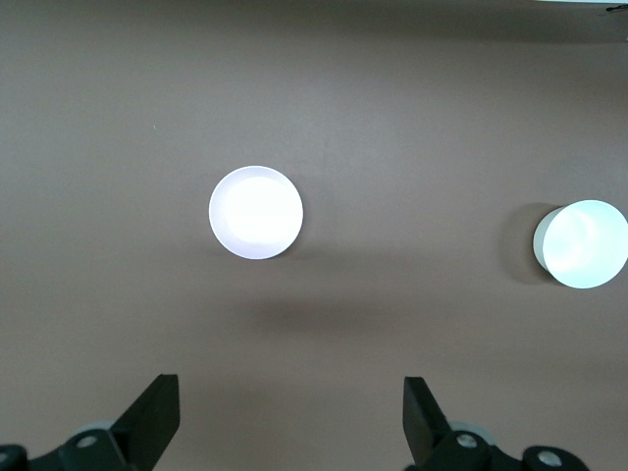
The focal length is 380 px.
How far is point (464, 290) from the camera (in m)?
0.550
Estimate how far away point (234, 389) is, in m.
0.558
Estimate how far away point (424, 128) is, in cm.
52.4
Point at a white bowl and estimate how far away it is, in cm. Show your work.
Pixel: (581, 239)
Opposite edges: (580, 201), (580, 287)
Apparent size = 287 - 201 = 86 px
Actual size ≈ 11.9 cm
Distance = focal length * actual size / apparent size = 380 * 11.9 / 86 = 52.6 cm
